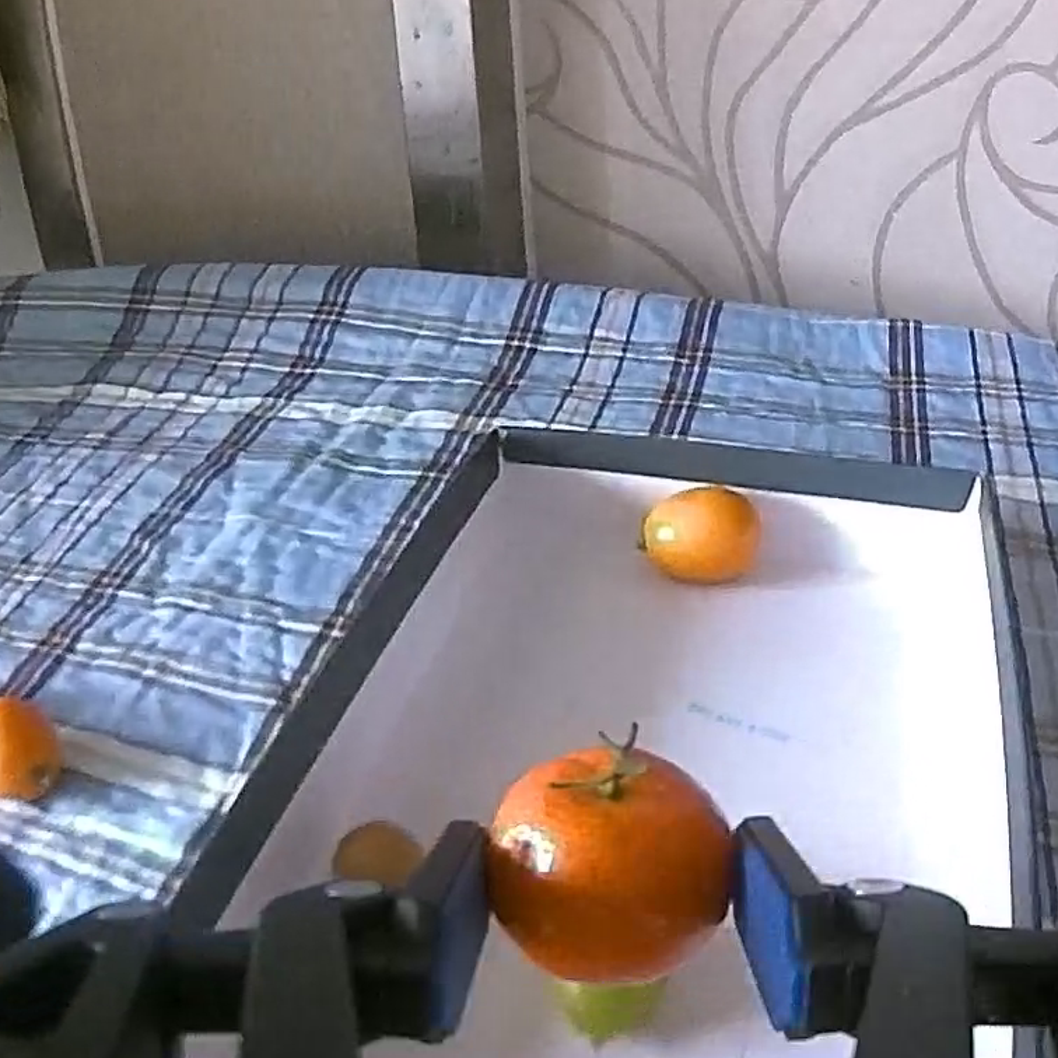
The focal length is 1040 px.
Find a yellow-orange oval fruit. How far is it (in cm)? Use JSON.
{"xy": [700, 532], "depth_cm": 33.1}
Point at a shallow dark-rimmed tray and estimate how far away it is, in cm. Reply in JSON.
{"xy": [364, 627], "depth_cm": 27.7}
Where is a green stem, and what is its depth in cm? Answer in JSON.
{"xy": [616, 778], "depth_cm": 14.1}
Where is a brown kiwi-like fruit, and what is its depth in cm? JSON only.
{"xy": [378, 851], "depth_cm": 23.4}
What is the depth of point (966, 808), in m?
0.262
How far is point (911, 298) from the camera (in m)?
0.620
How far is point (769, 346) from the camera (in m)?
0.487
